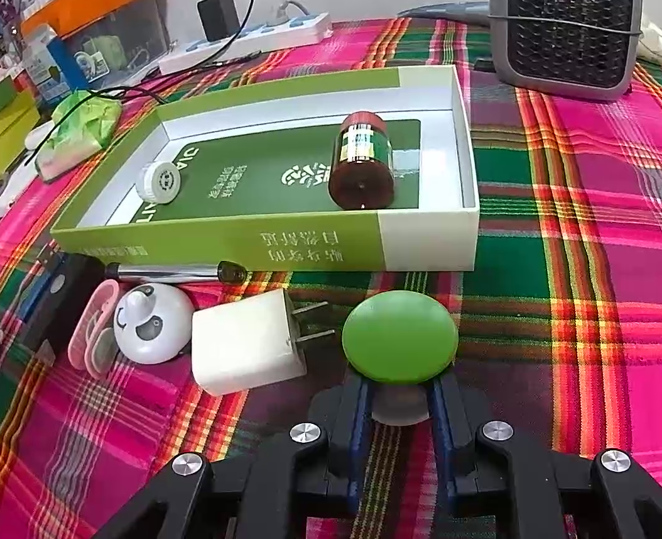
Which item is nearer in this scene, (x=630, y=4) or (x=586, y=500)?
(x=586, y=500)

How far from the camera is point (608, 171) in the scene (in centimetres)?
17.6

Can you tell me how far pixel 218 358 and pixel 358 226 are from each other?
0.233ft

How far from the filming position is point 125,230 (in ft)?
0.566

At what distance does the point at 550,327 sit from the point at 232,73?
0.412 meters

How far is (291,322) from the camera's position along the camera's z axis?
0.139 meters

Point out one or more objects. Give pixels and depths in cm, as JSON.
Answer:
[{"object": "green-lidded jar", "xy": [400, 339], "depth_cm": 10.2}, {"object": "green box", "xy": [272, 241], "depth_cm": 16.0}]

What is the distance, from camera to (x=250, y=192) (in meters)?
0.222

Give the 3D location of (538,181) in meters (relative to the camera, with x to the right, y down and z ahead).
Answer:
(0.110, -0.048, 0.182)

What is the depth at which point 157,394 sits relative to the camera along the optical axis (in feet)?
0.491

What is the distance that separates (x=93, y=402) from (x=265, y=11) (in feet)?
2.253

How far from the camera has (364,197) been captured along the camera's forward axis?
180 mm

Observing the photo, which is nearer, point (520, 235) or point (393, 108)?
point (520, 235)

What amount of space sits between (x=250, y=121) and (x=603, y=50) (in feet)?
0.882

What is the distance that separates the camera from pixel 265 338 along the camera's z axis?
13.4cm

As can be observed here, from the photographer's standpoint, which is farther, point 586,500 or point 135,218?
point 135,218

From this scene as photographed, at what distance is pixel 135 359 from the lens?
0.145 m

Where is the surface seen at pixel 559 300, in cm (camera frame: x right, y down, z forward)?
(9.1, 1.3, 13.5)
